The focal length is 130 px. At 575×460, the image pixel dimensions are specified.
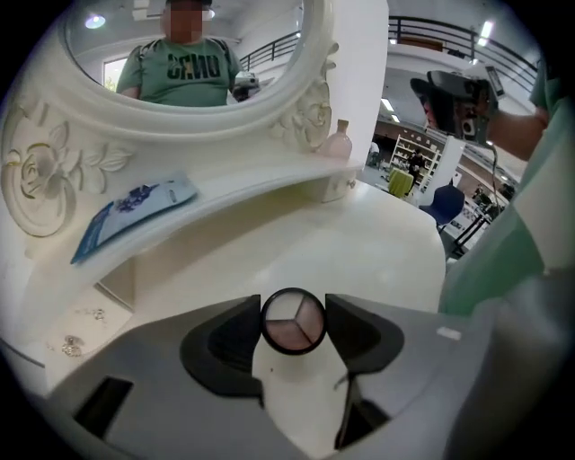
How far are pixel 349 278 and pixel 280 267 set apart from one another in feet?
0.303

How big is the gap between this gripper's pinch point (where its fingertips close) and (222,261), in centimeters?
11.4

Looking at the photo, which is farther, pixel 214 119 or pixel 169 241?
pixel 169 241

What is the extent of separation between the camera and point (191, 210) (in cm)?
10.6

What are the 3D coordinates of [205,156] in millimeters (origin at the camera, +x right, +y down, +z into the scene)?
(-134, -116, 179)

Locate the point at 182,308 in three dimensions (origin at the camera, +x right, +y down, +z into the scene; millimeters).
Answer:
(-118, 87, 114)

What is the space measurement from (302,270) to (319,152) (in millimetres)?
338

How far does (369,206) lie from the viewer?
0.327 metres

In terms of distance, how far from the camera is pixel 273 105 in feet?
0.639

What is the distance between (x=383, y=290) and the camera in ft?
0.506

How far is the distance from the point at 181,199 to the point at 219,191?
0.124ft

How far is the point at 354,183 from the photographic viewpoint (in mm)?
333

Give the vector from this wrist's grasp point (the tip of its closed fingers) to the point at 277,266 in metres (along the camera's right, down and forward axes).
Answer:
(-0.024, -0.005, 0.063)

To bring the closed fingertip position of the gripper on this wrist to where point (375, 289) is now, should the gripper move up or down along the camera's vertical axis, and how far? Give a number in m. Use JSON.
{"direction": "down", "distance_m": 0.027}

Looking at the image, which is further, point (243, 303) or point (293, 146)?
point (293, 146)

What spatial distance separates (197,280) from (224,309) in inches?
4.21

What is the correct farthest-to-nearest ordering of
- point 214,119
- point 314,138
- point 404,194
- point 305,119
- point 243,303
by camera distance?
1. point 404,194
2. point 314,138
3. point 305,119
4. point 214,119
5. point 243,303

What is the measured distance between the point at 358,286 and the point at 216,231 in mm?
228

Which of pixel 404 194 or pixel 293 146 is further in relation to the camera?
pixel 404 194

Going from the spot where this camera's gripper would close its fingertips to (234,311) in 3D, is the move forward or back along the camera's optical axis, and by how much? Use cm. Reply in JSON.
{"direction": "back", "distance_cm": 4.0}

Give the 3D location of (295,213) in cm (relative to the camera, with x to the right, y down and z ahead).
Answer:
(1.1, -3.2, 26.6)

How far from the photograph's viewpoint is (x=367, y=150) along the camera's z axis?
0.752 m

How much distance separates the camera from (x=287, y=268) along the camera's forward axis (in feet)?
0.566

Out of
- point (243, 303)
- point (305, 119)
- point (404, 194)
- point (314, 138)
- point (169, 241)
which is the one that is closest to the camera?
point (243, 303)

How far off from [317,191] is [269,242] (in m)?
0.172

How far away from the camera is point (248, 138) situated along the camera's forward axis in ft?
0.697

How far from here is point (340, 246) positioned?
0.211 meters
